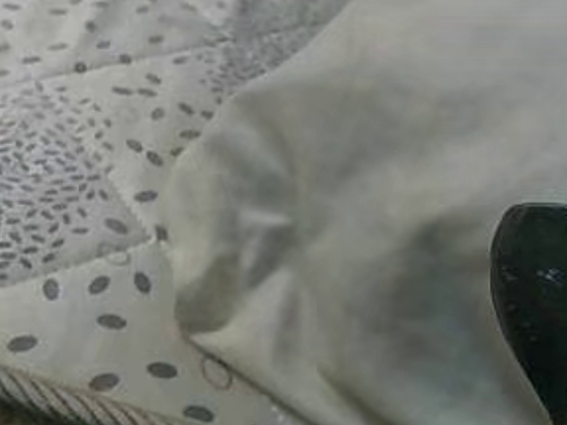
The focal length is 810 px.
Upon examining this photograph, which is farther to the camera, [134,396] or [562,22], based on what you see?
[134,396]

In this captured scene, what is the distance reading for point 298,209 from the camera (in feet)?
0.761

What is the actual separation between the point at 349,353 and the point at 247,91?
8.2cm

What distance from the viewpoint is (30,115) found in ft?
0.999

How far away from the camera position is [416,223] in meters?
0.200

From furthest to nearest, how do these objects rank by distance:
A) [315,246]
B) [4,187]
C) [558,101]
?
[4,187], [315,246], [558,101]

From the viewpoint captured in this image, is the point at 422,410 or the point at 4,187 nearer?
the point at 422,410

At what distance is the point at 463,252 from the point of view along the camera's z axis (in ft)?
0.638

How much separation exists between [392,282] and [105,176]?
125 mm

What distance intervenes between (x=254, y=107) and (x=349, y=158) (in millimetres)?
37

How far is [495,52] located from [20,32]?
0.736ft

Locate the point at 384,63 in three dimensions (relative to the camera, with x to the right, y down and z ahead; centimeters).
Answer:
(2.6, -3.9, 21.5)

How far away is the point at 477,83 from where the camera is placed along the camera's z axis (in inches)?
7.84

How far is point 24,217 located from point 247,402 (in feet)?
0.322

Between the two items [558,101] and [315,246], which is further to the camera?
[315,246]

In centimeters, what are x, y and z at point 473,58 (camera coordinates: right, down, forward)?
(4.6, -3.8, 20.2)

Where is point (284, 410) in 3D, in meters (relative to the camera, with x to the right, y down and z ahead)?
(0.000, 0.056, 0.233)

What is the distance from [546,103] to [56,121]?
0.188 metres

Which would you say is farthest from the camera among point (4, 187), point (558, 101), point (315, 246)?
point (4, 187)

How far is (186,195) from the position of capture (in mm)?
248

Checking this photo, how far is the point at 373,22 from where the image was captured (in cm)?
22.5

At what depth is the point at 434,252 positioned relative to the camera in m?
0.200

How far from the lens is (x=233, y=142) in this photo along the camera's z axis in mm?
241
